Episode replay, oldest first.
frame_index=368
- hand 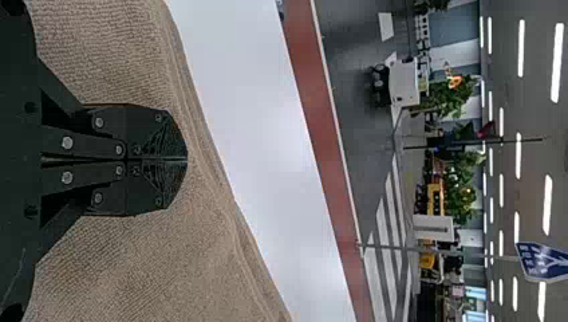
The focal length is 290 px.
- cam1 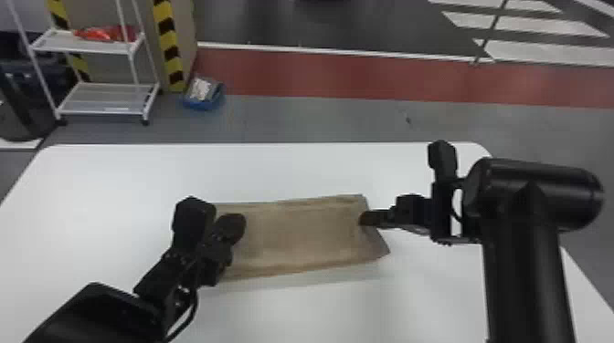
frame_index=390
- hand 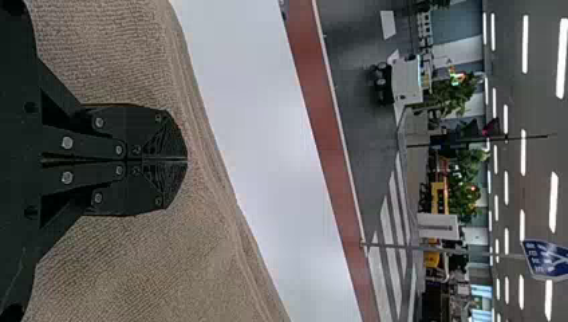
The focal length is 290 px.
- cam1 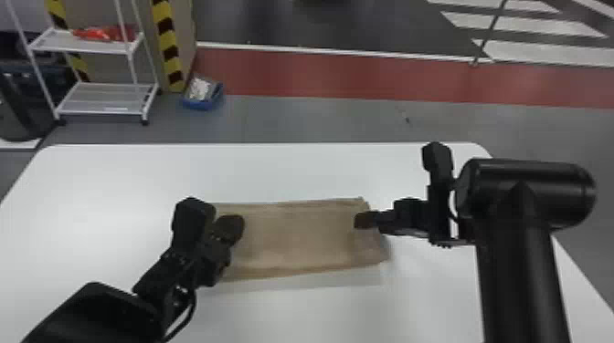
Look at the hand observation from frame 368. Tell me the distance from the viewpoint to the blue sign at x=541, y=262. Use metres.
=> About 2.50 m
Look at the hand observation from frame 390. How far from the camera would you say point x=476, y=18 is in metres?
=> About 11.32 m
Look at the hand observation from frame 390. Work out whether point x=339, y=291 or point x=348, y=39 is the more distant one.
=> Point x=348, y=39
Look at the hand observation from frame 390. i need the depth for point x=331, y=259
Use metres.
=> About 0.50 m
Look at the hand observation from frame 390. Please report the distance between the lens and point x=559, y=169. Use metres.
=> About 5.07 m
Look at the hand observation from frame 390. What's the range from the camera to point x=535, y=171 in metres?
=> About 6.17 m
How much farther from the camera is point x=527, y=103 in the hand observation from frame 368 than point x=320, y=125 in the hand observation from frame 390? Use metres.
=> 3.74 m
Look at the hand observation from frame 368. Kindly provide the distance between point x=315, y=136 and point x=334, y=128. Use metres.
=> About 0.52 m
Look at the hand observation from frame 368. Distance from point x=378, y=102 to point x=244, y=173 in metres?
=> About 5.10 m
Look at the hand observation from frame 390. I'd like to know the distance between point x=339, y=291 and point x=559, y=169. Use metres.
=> About 6.58 m
